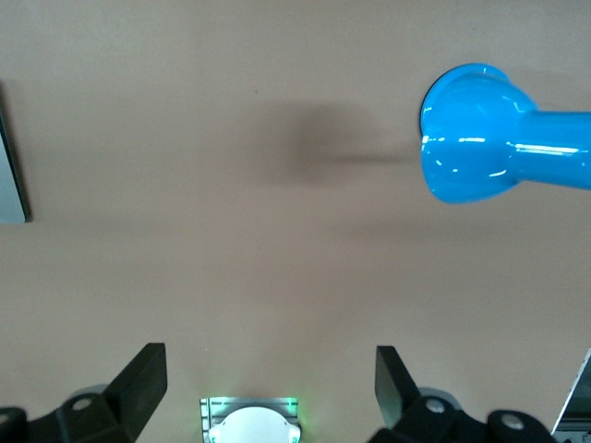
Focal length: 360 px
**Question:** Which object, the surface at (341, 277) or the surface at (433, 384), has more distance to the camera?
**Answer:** the surface at (433, 384)

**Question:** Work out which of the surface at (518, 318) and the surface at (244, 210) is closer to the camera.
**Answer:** the surface at (244, 210)

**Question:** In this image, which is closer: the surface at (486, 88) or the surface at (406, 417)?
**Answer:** the surface at (406, 417)

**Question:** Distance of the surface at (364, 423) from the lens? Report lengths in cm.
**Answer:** 76.0cm

